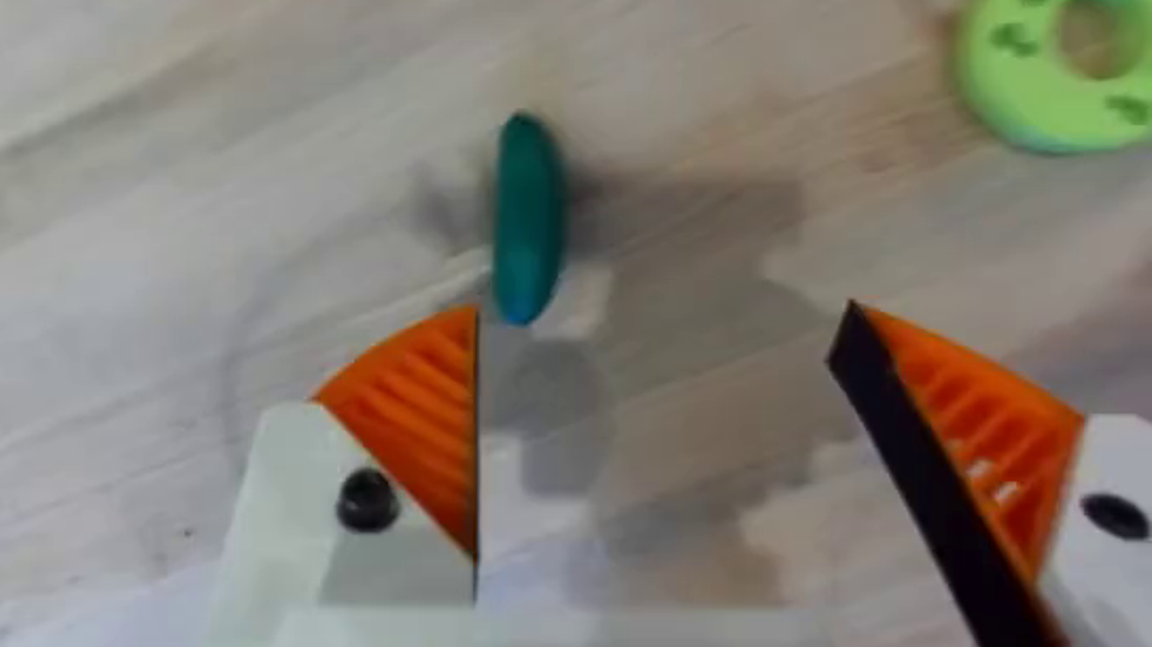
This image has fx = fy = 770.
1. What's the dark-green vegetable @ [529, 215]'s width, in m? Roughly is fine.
approx. 0.03 m
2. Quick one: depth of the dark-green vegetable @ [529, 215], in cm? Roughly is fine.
approx. 32 cm
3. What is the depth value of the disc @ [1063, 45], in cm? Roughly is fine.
approx. 33 cm
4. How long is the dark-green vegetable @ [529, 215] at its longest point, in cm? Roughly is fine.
approx. 9 cm
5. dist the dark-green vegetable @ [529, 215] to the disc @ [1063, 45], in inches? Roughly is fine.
approx. 9 in
